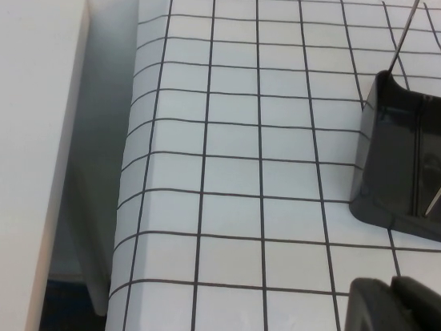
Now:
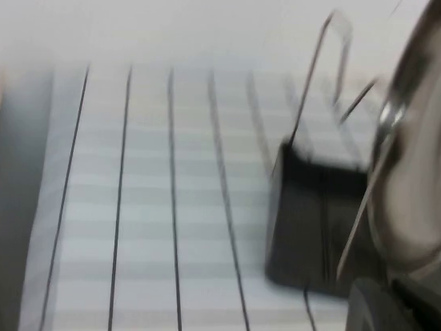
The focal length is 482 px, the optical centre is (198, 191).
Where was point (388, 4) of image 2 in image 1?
out of view
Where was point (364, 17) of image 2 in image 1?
out of view
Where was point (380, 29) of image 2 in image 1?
out of view
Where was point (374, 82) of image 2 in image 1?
out of view
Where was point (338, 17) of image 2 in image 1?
out of view
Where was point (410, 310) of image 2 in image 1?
on the gripper
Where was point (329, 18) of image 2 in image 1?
out of view
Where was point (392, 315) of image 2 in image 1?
on the gripper
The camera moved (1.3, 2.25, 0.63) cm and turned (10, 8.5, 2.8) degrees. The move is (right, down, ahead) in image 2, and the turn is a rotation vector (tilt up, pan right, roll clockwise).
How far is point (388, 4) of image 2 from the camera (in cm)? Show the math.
Match in image 1: out of view, so can't triangulate
Depth ≈ 60.6 cm
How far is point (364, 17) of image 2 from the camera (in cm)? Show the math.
Match in image 1: out of view, so can't triangulate
Depth ≈ 61.8 cm
